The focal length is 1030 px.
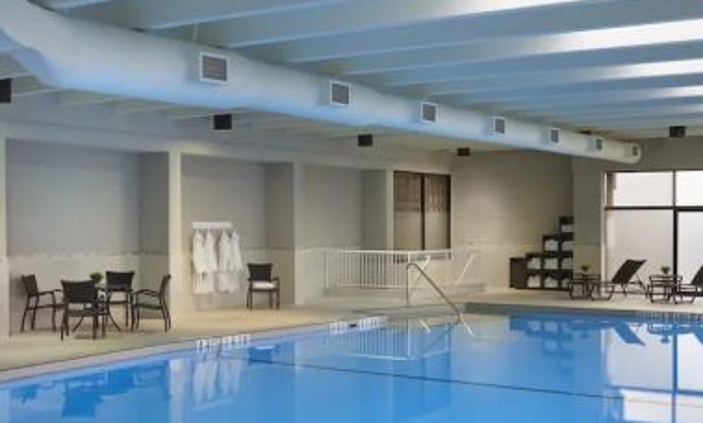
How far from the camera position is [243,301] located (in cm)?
1517

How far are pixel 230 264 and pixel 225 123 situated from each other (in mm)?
2361

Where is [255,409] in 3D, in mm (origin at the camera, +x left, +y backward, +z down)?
(755, -7937, 1546)

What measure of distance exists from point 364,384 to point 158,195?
5.29 meters

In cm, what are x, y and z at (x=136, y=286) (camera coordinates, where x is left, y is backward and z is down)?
(283, -1342, 99)

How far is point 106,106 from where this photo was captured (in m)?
12.1

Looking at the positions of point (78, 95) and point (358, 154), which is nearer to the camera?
point (78, 95)

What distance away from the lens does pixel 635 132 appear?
15.7 m

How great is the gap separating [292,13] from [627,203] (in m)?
11.5

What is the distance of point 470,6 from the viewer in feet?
22.7

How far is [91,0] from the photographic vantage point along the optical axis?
6088mm

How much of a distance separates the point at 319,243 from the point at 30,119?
6.40 m

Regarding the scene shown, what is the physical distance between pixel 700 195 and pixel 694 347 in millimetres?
6052

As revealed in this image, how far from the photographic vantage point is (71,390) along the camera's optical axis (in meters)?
8.74

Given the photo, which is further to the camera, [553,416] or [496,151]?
[496,151]

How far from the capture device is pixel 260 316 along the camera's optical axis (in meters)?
13.4

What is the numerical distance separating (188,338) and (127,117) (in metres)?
3.04

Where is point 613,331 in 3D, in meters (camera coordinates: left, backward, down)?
(-3.37, -13.17, 1.54)

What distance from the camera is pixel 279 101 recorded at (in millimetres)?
8635

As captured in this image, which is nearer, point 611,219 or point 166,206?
point 166,206

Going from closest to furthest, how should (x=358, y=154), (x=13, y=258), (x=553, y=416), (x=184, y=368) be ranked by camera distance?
(x=553, y=416)
(x=184, y=368)
(x=13, y=258)
(x=358, y=154)

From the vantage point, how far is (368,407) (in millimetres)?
8002

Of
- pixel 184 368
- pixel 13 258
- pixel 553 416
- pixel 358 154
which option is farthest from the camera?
pixel 358 154
